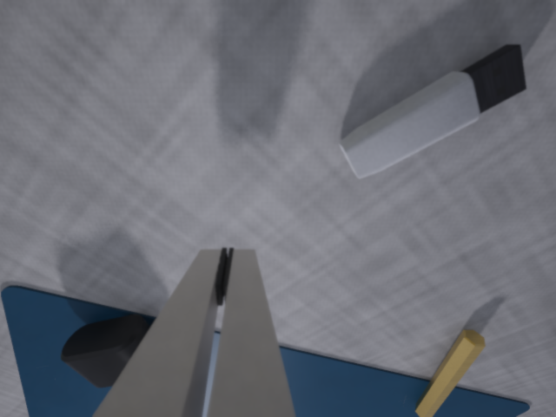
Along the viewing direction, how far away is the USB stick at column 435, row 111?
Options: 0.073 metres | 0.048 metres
0.073 metres
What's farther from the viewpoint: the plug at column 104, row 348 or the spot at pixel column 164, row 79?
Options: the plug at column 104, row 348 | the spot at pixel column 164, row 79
the plug at column 104, row 348
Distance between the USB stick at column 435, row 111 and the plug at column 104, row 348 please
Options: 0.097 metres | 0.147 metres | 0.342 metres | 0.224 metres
0.147 metres
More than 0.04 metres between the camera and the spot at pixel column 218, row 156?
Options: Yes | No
Yes
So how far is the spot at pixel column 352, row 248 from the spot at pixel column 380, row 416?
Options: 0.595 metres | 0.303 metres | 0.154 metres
0.154 metres
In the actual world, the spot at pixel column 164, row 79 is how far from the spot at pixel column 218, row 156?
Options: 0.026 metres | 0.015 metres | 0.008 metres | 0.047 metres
0.026 metres
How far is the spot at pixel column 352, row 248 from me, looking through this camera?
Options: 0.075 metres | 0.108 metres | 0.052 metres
0.108 metres
